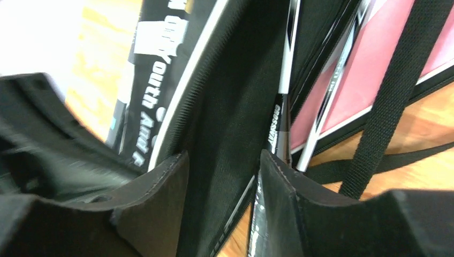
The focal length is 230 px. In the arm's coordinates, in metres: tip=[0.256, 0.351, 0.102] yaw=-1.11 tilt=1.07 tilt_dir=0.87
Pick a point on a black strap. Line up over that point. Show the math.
Black strap: pixel (429, 13)
Spot straight below the gripper: (275, 149)
Gap right in the picture ≈ 0.114 m
Gap up in the picture ≈ 0.086 m
Picture right, in the arm's axes = (cos(yaw), sin(yaw)) = (cos(-1.11), sin(-1.11)) = (0.445, -0.896)
Picture up, in the arm's axes = (-sin(yaw), cos(yaw)) = (0.896, 0.445)
Move = gap right × picture right + gap up × picture up = 0.114 × (0.445, -0.896) + 0.086 × (0.896, 0.445) = (0.128, -0.064) m
Goal = tip + move = (0.256, 0.351) + (0.128, -0.064) = (0.384, 0.287) m
Length of the move = √(0.128² + (-0.064)²) = 0.143 m
Lined up before the move (within 0.02 m)? 0.143 ≥ 0.02, so no
